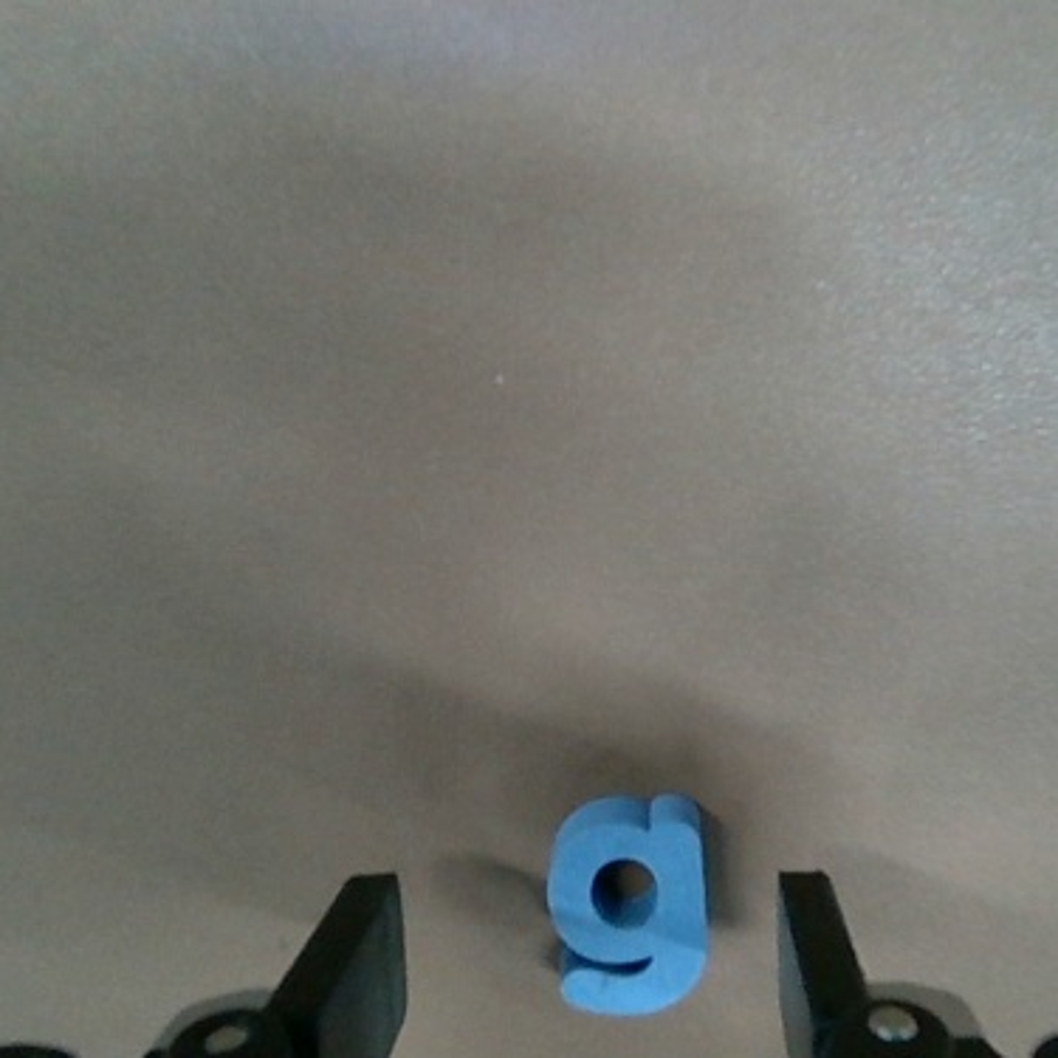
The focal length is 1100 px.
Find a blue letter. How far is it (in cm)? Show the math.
Position in the image: (627, 873)
Endpoints: (627, 799), (627, 1014)
Apparent span = 1014 − 799 = 215 px
True span ≈ 3.3 cm
Distance = focal length × true span / apparent span = 1100 × 3.3 / 215 = 16.9 cm
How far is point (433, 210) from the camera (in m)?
0.148
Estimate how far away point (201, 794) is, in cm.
16.6
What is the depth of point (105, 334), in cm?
15.1
